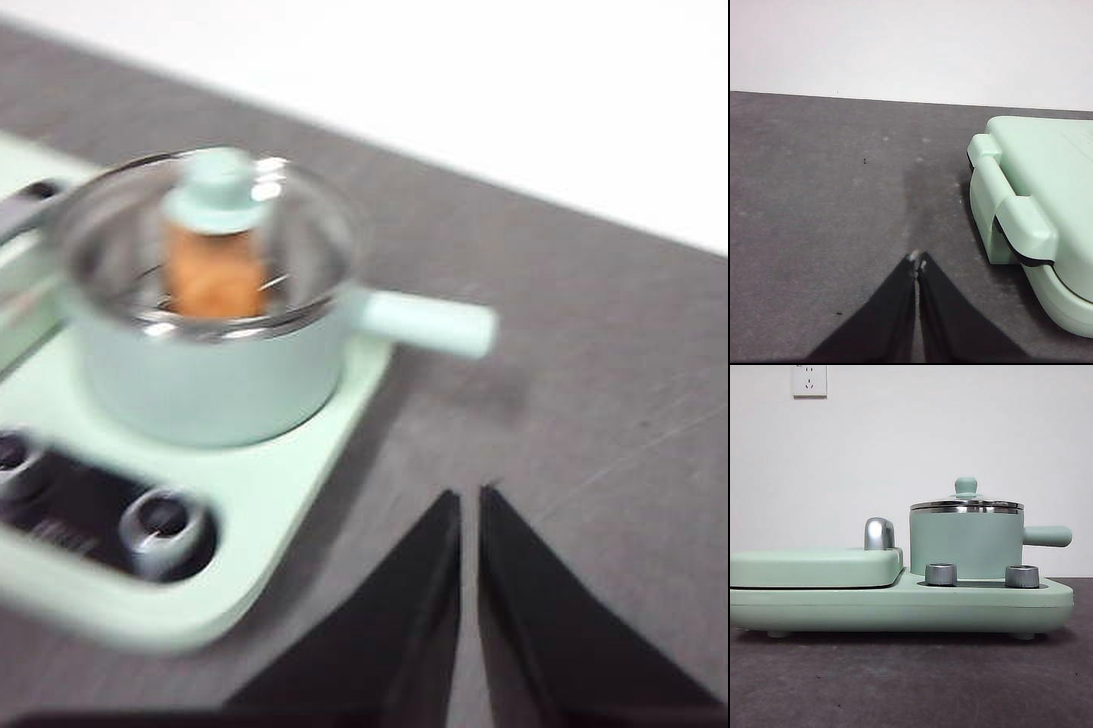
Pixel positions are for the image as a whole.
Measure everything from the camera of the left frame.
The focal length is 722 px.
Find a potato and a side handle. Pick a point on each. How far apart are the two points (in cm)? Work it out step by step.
Potato: pixel (212, 278), depth ≈ 38.6 cm
Side handle: pixel (429, 325), depth ≈ 42.0 cm
Gap across the image ≈ 11.6 cm
Depth gap = 42.0 - 38.6 = 3.4 cm
Distance = sqrt(gap across the image^2 + depth gap^2) = sqrt(11.6^2 + 3.4^2) = 12.1 cm
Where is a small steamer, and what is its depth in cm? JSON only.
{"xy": [202, 376], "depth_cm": 35.8}
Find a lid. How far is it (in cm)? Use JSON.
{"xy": [216, 200], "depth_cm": 36.5}
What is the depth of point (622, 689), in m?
0.068
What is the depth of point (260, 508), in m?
0.378
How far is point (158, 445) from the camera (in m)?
0.393
